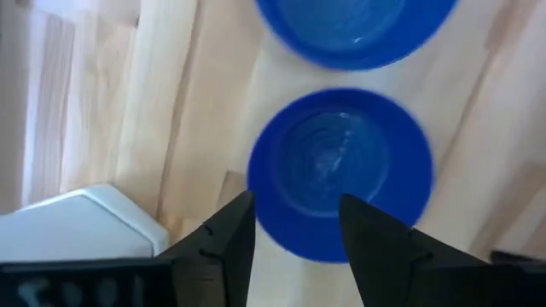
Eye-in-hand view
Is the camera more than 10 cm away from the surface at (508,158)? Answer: yes
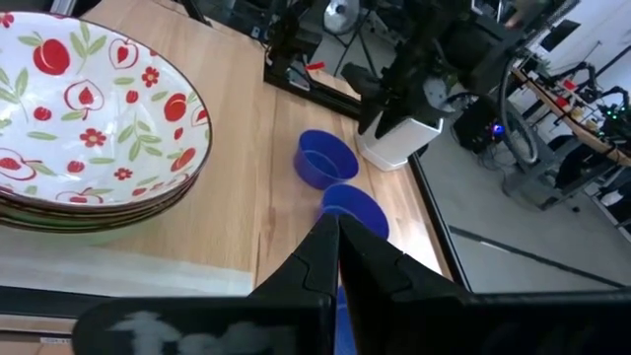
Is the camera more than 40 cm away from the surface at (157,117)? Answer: no
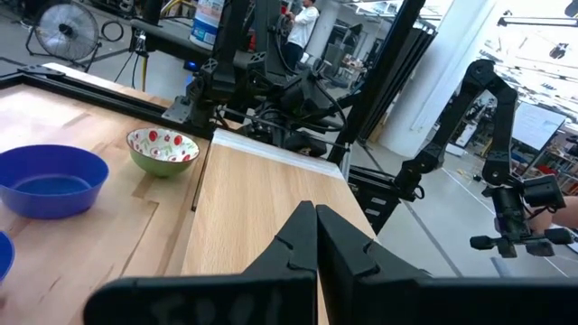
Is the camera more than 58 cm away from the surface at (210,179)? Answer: no
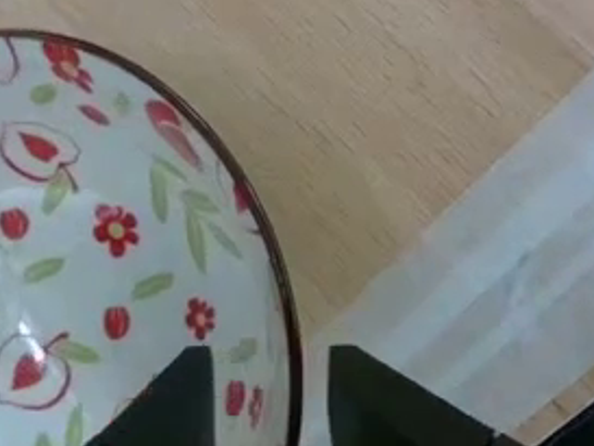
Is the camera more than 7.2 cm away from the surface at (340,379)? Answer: yes
